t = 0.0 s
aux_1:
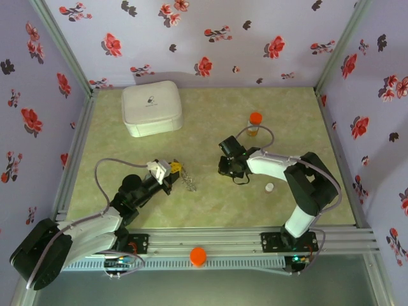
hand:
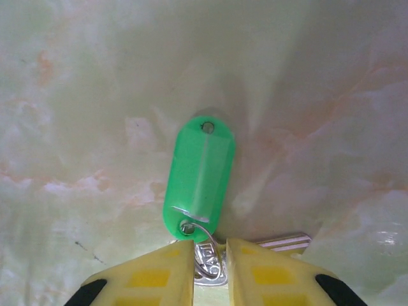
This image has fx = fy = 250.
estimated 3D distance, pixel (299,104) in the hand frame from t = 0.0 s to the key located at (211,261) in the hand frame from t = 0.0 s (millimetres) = 70
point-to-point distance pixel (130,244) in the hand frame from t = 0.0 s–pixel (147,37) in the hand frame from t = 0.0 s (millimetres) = 90
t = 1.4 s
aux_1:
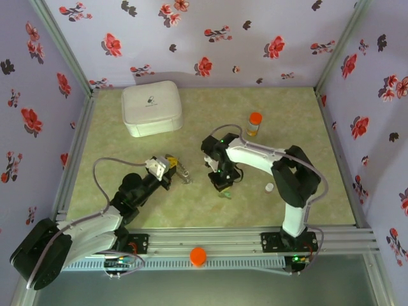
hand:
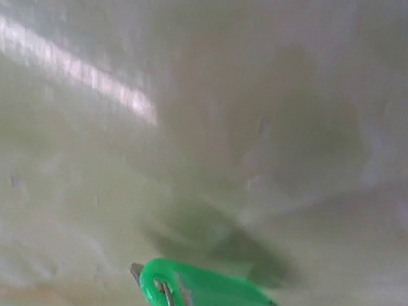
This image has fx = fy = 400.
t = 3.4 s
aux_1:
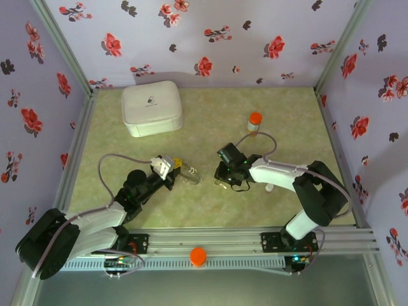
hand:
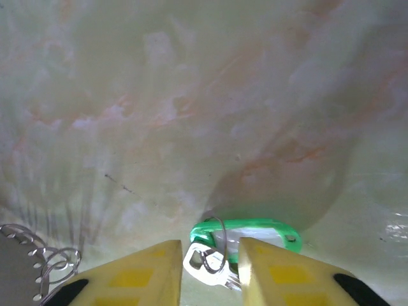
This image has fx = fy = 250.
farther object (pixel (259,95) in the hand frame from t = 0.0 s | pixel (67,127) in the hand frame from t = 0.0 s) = pixel (67,127) in the hand frame from t = 0.0 s
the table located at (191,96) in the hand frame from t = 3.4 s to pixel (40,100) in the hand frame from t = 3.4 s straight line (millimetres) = 96
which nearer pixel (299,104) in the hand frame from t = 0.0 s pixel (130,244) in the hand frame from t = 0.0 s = pixel (299,104) in the hand frame from t = 0.0 s
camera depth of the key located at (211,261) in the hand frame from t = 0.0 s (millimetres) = 102
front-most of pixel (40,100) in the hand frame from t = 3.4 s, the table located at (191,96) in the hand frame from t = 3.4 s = table located at (191,96) in the hand frame from t = 3.4 s
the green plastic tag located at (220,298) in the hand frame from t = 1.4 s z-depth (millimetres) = 122
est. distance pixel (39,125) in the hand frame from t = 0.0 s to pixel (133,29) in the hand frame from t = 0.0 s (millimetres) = 68
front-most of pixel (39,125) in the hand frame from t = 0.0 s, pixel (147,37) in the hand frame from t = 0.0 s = pixel (147,37) in the hand frame from t = 0.0 s
